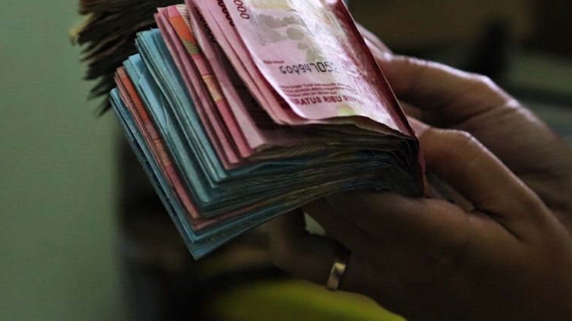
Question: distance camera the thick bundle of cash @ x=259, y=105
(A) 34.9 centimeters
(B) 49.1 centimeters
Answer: A

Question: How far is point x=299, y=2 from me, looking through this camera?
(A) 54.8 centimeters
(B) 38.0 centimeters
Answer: B

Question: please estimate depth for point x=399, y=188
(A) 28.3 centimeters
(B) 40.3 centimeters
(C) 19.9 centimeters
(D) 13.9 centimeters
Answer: B

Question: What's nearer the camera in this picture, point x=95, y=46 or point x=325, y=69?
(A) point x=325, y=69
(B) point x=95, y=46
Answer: A

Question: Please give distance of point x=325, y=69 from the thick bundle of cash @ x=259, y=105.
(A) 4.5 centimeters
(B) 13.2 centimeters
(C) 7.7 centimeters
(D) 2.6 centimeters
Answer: D

